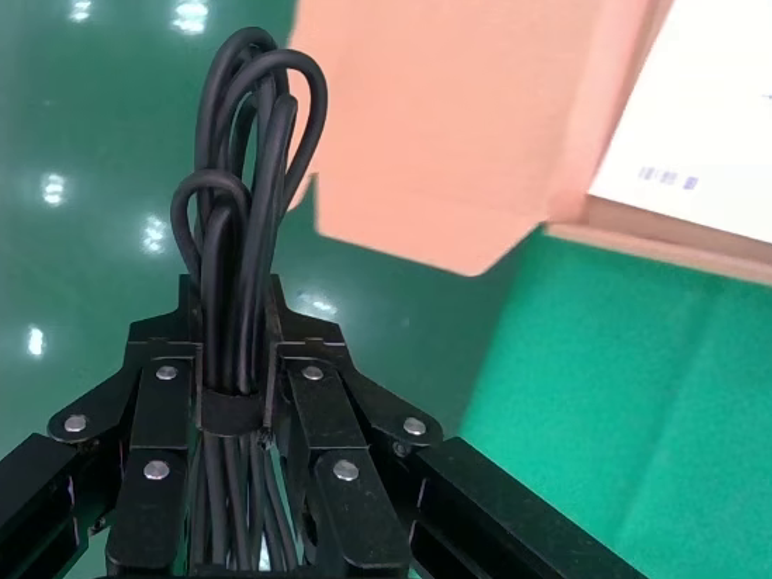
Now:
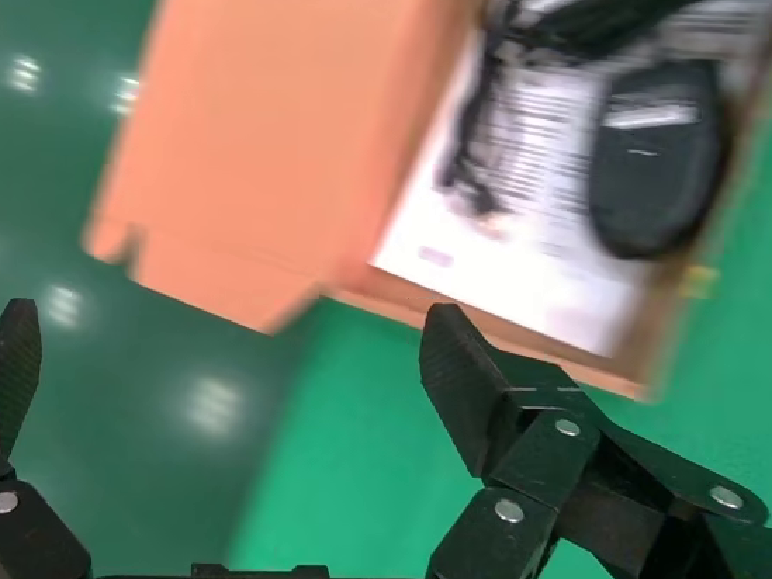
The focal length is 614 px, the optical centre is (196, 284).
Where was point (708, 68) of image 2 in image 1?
out of view
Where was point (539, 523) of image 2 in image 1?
on the gripper
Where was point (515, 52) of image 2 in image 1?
out of view
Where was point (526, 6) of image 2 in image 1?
out of view
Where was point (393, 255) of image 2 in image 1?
[617, 173]
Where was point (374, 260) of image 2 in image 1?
[592, 189]
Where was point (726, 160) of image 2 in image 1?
out of view
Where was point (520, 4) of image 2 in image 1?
out of view
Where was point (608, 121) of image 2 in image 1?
out of view
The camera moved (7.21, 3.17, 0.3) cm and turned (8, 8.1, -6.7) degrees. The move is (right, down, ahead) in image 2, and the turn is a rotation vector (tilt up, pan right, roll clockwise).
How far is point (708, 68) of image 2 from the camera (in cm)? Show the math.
In image 1: out of view, so can't triangulate
Estimated depth ≈ 29.6 cm
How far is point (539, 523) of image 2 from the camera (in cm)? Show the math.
In image 1: it moves with the camera, so can't triangulate
Estimated depth ≈ 8.2 cm
